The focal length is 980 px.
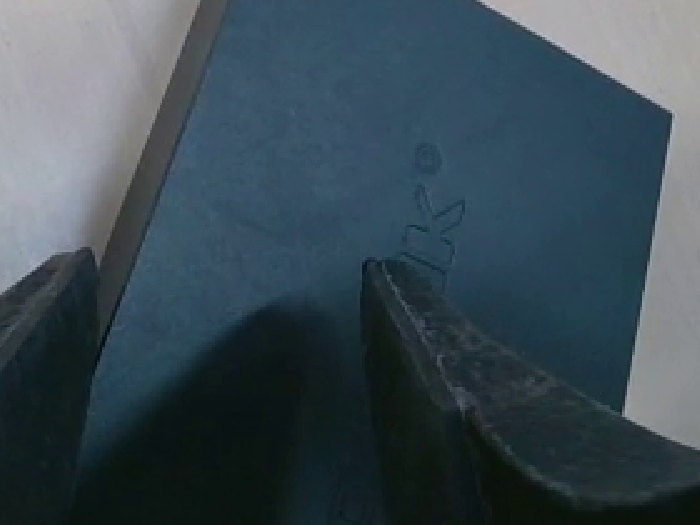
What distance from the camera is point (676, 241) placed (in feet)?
0.78

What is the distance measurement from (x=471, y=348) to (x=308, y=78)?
66mm

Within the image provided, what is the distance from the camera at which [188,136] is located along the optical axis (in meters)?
0.15

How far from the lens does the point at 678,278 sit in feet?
0.77

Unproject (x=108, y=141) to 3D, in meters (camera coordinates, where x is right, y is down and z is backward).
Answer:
(-0.043, -0.022, -0.172)

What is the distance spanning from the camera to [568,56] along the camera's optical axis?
0.18m

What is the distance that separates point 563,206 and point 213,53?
0.07 m

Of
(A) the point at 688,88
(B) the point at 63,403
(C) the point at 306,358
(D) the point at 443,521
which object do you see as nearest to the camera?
(D) the point at 443,521

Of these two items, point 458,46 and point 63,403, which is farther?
point 458,46

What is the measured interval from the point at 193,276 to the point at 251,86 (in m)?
0.03

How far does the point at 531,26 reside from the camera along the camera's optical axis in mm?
225

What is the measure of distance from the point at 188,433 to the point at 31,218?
0.164 feet

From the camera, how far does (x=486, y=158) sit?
6.76 inches

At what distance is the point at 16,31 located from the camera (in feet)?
0.55

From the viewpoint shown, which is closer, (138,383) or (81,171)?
(138,383)

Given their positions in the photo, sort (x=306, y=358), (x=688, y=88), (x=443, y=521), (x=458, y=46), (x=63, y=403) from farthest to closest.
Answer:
(x=688, y=88), (x=458, y=46), (x=306, y=358), (x=63, y=403), (x=443, y=521)

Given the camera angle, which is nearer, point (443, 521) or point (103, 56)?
point (443, 521)

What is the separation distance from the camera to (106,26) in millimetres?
174

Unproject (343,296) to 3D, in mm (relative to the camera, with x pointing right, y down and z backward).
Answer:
(-1, 5, -155)

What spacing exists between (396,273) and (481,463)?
0.06 metres

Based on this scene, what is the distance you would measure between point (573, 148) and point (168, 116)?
0.07 m

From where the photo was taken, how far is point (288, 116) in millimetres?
154

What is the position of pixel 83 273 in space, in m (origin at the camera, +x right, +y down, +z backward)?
(-0.039, 0.002, -0.140)
